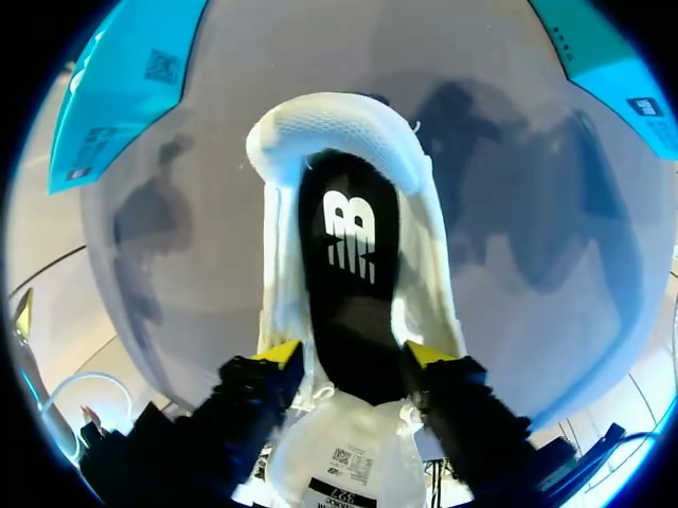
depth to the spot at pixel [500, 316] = 17.8 cm
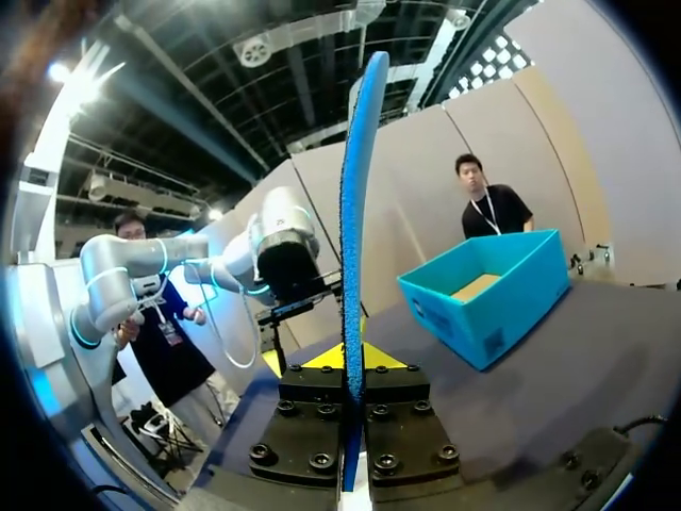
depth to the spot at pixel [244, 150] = 489.3 cm
